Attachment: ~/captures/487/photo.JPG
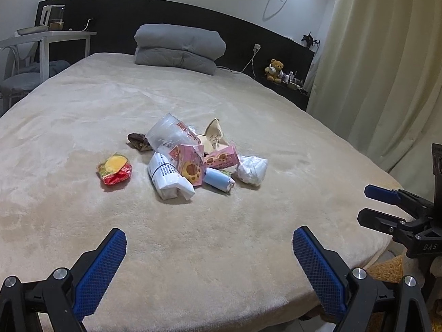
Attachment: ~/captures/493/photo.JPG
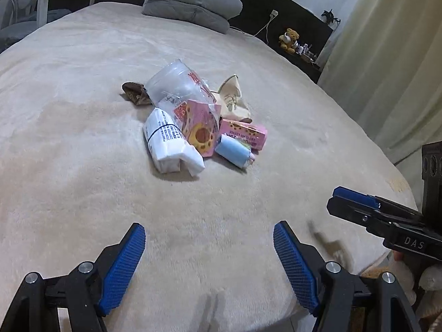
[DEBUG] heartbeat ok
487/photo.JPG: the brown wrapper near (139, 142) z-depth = 0.36 metres
